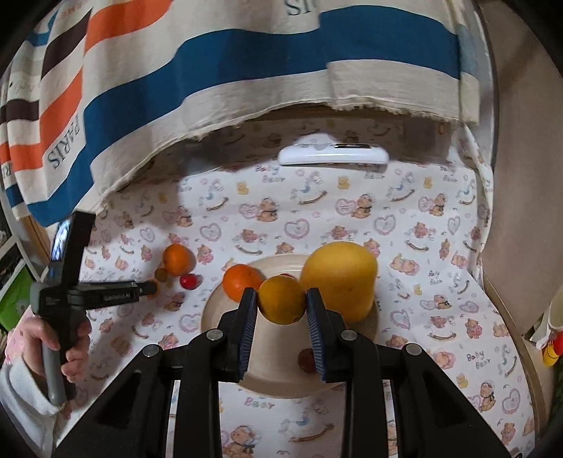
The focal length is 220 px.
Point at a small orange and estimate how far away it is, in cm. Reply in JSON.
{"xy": [282, 299], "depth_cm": 11.3}
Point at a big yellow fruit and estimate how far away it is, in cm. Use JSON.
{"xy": [340, 280], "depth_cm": 17.7}
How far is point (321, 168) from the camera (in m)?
0.258
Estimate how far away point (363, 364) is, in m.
0.060
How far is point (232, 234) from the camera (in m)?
0.320
